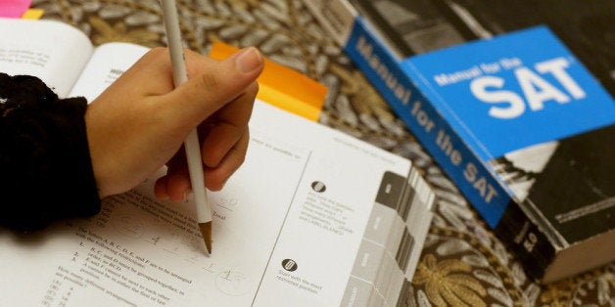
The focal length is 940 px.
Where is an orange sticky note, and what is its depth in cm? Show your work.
Location: (283, 86)
Edges: (212, 46), (321, 108)
Span in the image = sqrt((321 - 212)^2 + (108 - 46)^2) = 125 px
Physical span ≈ 7.2 cm
Distance = focal length * physical span / span in the image = 940 * 7.2 / 125 = 54.1 cm
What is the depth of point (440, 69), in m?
0.55
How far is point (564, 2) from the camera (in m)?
0.59
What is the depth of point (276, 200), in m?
0.48
